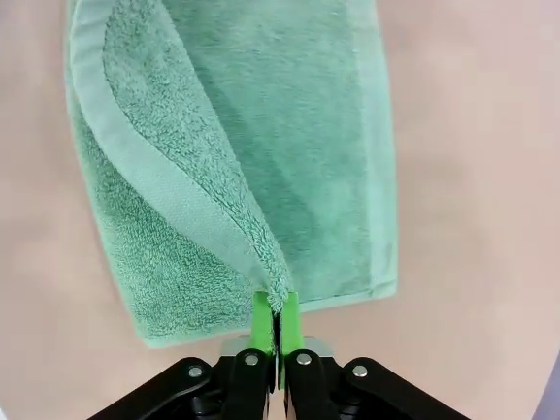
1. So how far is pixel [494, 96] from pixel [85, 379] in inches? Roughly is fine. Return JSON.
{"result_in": 15}
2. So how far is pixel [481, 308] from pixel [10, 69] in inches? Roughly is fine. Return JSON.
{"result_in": 15}
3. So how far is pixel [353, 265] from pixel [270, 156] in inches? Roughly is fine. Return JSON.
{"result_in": 3}
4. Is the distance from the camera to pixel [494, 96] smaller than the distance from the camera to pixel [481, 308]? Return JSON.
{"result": true}
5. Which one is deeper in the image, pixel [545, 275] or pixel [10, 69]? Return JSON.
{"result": "pixel [545, 275]"}
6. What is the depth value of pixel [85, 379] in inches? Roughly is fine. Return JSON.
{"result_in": 9}
